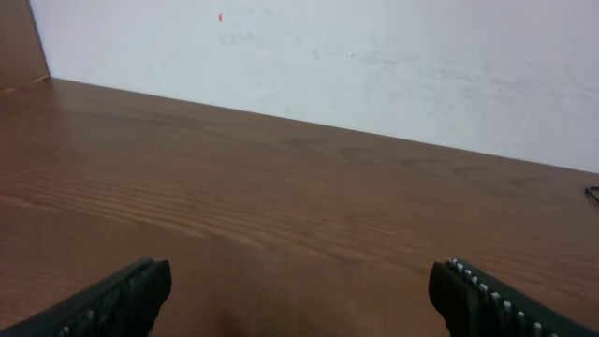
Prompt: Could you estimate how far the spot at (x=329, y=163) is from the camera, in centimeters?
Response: 48.8 cm.

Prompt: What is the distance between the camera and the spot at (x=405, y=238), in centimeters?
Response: 36.5 cm.

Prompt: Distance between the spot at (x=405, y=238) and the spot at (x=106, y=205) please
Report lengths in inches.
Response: 13.6 in.

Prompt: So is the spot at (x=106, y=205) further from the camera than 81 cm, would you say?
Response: No.

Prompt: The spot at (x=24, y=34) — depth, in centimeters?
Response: 55.0 cm.

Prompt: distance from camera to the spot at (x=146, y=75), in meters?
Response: 0.591 m.

